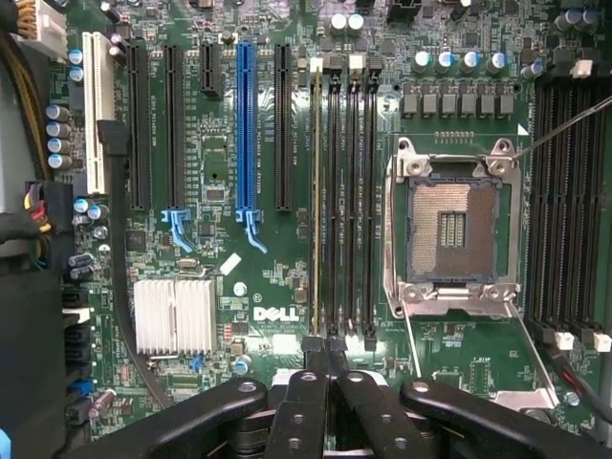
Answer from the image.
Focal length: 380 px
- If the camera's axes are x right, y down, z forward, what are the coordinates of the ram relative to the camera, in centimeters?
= (0.7, -2.3, 20.8)
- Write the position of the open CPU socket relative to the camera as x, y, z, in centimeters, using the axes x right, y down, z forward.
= (8.4, -0.2, 21.3)
